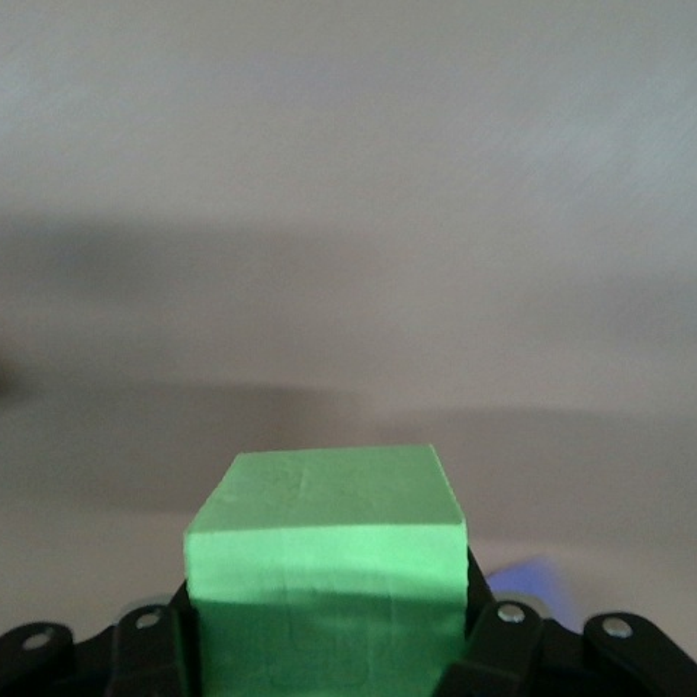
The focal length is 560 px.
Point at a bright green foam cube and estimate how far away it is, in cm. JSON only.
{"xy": [327, 555], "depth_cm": 11.0}
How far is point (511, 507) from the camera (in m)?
0.27
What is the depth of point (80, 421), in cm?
25.9
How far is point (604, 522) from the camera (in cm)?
26.8
